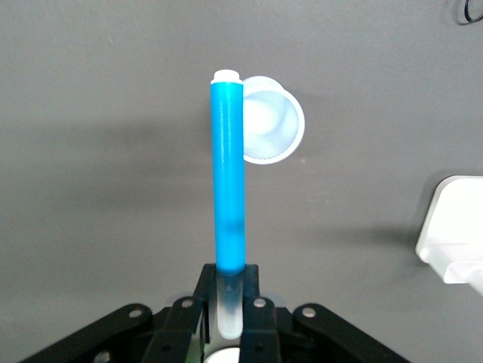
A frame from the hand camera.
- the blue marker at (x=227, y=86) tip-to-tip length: 10 centimetres
